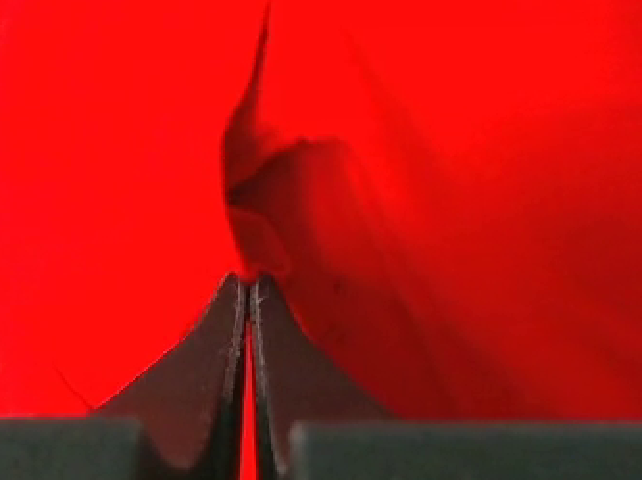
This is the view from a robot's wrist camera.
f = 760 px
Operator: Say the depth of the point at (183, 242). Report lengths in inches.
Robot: 6.5 inches
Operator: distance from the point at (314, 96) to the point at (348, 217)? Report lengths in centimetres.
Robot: 2.4 centimetres
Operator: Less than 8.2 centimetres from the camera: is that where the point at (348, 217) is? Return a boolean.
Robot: false
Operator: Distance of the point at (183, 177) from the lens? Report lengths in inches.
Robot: 6.4 inches
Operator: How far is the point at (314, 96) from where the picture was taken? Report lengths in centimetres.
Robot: 14.3 centimetres
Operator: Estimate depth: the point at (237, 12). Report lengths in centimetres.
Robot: 15.2 centimetres
